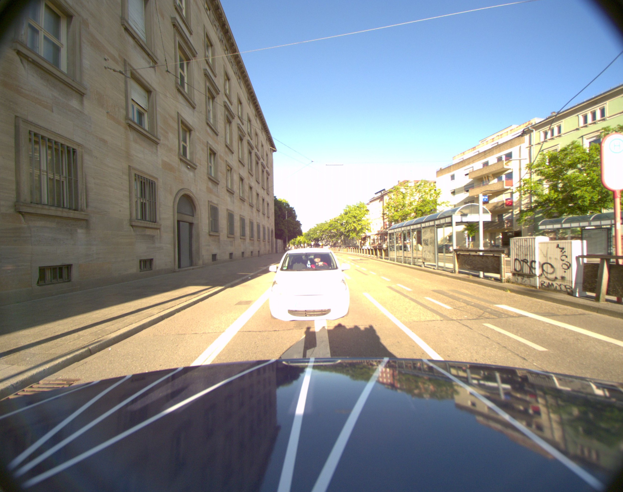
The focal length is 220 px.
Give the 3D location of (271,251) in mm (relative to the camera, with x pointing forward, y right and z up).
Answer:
(37588, -7138, -517)

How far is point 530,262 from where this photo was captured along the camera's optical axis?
6188 mm

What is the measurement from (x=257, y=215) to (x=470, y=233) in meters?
34.5

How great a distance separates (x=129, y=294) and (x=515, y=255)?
1229cm

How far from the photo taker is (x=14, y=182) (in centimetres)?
547

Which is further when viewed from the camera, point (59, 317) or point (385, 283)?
point (385, 283)

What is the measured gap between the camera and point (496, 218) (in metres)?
32.4

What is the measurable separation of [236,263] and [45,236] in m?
13.5

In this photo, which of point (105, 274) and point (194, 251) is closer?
point (105, 274)

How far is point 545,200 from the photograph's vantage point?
2292cm

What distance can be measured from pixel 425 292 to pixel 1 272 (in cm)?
1138

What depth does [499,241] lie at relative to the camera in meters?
32.0

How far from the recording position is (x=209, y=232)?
50.8 ft

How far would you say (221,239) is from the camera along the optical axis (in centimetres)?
1757

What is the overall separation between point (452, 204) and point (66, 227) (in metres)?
46.1

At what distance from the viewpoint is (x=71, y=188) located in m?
6.80

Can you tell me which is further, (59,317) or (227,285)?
(227,285)

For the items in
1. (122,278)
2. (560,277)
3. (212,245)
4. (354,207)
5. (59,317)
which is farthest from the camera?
(354,207)

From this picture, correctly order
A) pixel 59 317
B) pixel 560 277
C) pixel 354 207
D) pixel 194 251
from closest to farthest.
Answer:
pixel 59 317, pixel 560 277, pixel 194 251, pixel 354 207

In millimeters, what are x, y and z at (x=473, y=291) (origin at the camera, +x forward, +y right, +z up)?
(7172, 5277, -1411)

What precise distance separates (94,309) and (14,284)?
1.94 meters

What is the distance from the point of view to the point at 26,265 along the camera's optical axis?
18.6 feet

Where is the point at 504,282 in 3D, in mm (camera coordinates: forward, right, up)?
(7610, 6679, -1194)
